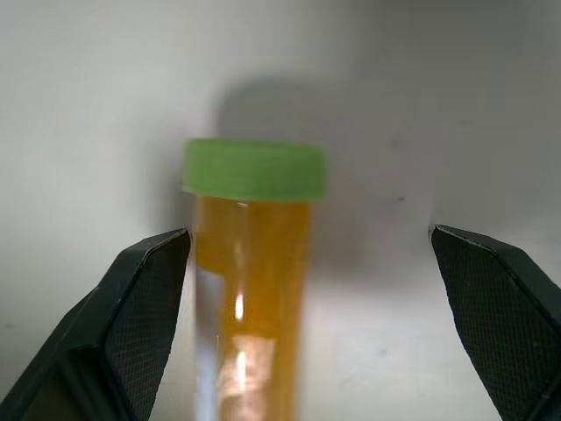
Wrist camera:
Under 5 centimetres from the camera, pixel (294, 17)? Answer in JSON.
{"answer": false}
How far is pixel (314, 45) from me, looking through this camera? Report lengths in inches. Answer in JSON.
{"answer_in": 3.7}
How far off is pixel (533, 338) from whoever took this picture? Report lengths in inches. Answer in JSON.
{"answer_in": 2.4}
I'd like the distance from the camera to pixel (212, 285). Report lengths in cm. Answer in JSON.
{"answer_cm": 9.0}
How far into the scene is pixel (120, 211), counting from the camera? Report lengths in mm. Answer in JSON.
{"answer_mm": 102}
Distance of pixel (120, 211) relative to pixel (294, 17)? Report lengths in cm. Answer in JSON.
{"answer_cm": 7.4}
